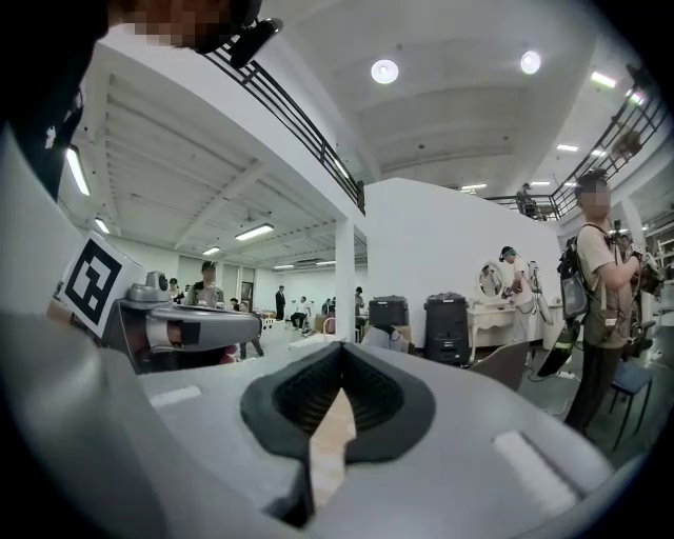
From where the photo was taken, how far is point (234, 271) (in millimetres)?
5086

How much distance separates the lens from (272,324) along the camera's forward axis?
3.982 m

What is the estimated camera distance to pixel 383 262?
296.1 centimetres

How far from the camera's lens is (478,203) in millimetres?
2289

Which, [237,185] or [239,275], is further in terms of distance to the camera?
[239,275]

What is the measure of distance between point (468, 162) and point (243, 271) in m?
9.273

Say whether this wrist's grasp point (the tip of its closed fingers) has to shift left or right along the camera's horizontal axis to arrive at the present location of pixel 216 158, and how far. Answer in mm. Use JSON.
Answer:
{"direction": "left", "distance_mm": 1407}

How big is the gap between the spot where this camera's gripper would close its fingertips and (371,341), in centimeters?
162.8

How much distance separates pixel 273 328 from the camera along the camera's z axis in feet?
13.030

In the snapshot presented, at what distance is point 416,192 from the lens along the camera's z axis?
2880 mm

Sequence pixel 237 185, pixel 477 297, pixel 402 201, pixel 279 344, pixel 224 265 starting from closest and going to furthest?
pixel 237 185
pixel 477 297
pixel 402 201
pixel 279 344
pixel 224 265

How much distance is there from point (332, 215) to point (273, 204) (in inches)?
39.57

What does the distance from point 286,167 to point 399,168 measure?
5.655m

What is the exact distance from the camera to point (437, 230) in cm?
258.7

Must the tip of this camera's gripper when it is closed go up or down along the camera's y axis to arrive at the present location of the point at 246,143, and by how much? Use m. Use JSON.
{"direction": "up", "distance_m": 1.113}

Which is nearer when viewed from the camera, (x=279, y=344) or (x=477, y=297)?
(x=477, y=297)

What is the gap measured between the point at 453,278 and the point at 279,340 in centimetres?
448.1

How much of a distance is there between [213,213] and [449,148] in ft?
22.846

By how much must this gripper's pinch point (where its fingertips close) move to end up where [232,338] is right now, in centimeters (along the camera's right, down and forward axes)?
(-8.5, 1.1, 0.5)

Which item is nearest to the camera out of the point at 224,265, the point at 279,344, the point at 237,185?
the point at 237,185

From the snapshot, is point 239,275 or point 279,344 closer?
point 279,344

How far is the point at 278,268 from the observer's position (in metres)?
5.738

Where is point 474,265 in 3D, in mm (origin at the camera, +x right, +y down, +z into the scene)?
(2280, 35, 2210)

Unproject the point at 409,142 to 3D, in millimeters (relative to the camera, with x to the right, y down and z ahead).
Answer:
(2303, -4075, 4273)

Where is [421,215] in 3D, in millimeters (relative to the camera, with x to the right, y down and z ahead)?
(1561, -934, 2763)

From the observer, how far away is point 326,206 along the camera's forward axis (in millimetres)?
2148

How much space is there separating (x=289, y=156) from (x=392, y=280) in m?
2.499
